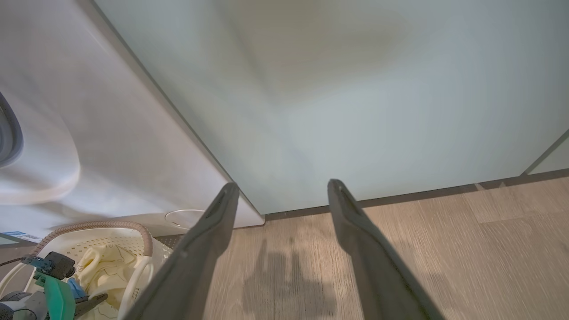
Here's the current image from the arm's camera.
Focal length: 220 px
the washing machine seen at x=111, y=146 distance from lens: 22.6 cm
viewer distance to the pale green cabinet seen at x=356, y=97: 18.8 cm
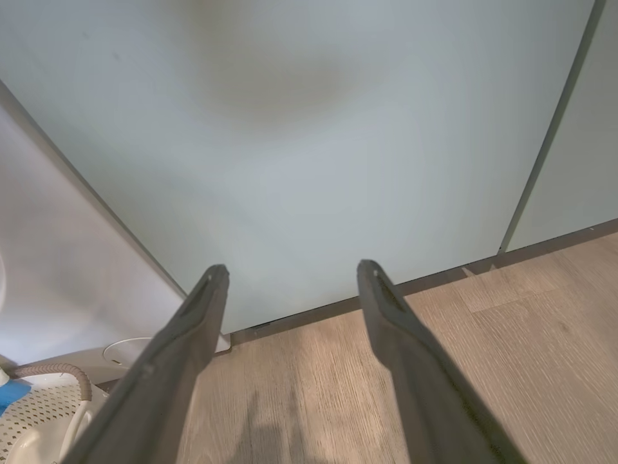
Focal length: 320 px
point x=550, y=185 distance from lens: 38.0 cm
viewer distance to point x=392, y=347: 8.2 cm
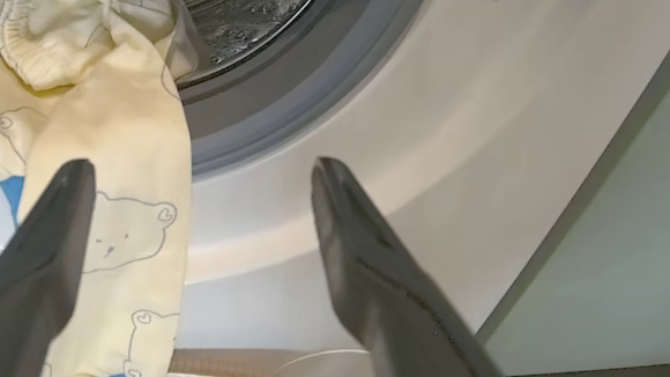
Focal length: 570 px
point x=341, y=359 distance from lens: 50.3 cm
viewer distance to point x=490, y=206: 38.7 cm
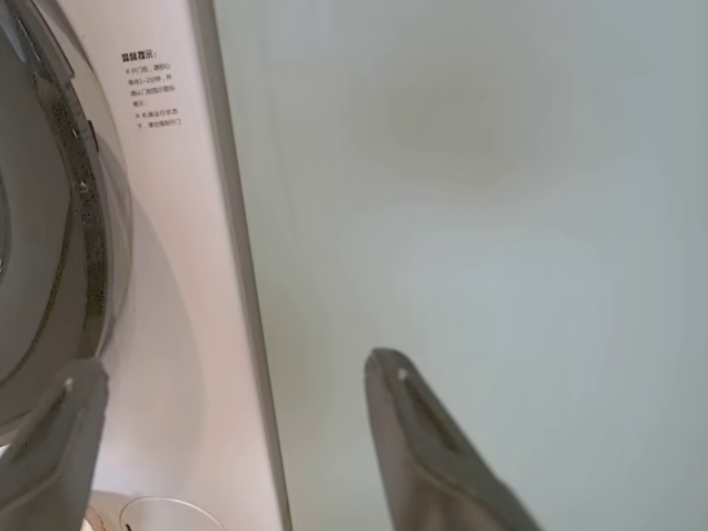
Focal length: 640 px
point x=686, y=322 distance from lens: 44.8 cm
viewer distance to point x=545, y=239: 42.0 cm
